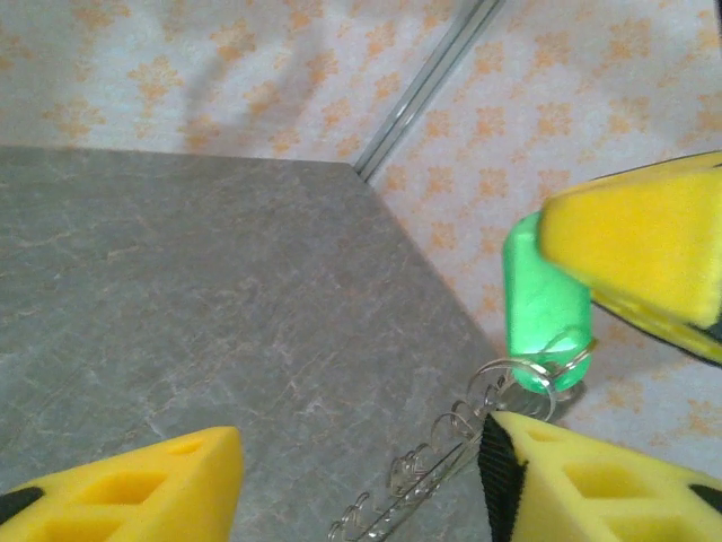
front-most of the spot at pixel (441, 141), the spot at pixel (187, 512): The spot at pixel (187, 512)
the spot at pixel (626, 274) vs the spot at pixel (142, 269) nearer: The spot at pixel (626, 274)
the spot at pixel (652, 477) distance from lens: 6 centimeters
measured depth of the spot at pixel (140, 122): 51 centimeters
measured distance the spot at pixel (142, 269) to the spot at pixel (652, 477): 45 centimeters
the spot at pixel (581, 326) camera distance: 11 centimeters
